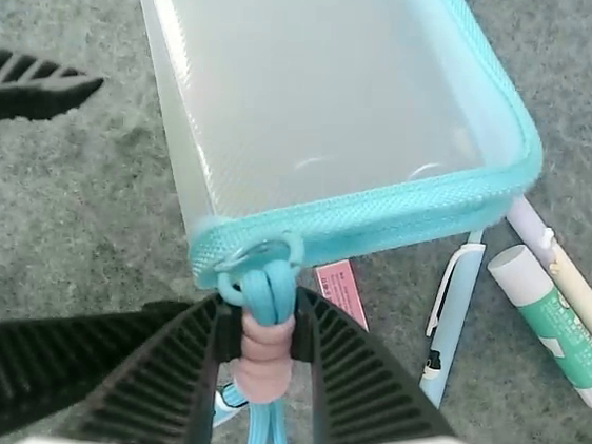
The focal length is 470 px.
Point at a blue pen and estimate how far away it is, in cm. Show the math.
Position in the image: (446, 325)
Opposite edges: (432, 311), (464, 320)
Apparent span = √((464 - 432)² + (320 - 311)²) = 33 px
Actual span ≈ 1.5 cm
Distance = focal length × actual span / apparent span = 470 × 1.5 / 33 = 21.4 cm
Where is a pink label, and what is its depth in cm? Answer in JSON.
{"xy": [335, 277], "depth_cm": 21.2}
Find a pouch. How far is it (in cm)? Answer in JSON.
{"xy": [344, 112], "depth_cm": 20.5}
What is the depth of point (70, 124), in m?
0.224
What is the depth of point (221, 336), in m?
0.117
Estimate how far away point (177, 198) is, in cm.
22.5
